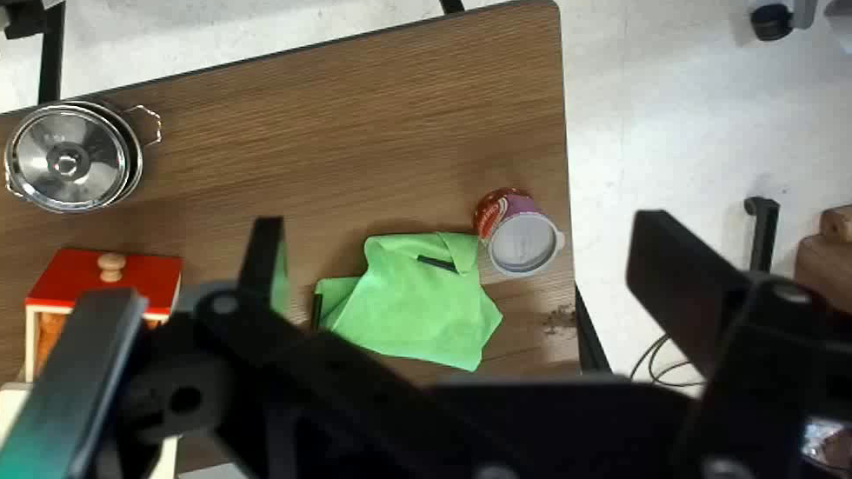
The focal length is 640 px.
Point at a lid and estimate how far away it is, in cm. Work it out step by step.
Pixel: (64, 149)
Edge pixels: (6, 165), (125, 151)
Size in pixels = sqrt((125 - 6)^2 + (165 - 151)^2) = 120 px
True size: about 9.5 cm
Depth = focal length * true size / size in pixels = 640 * 9.5 / 120 = 50.7 cm
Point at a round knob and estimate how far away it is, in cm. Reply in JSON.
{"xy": [111, 260], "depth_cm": 54.6}
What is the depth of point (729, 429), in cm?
7.7
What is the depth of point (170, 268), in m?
0.580
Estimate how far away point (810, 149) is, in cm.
145.3
